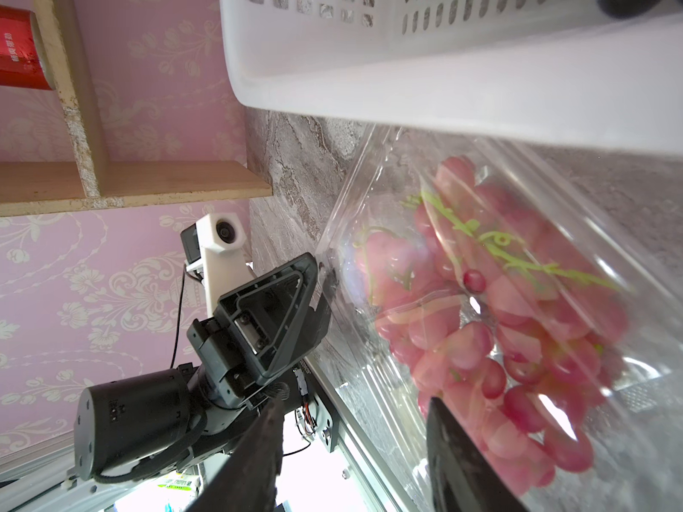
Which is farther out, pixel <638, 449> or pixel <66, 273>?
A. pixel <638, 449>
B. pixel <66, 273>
B
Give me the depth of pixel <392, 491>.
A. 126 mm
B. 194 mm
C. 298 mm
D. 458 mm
C
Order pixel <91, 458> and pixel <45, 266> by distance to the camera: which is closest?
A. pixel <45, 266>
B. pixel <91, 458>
B
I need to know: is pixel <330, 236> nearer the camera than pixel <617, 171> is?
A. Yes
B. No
B
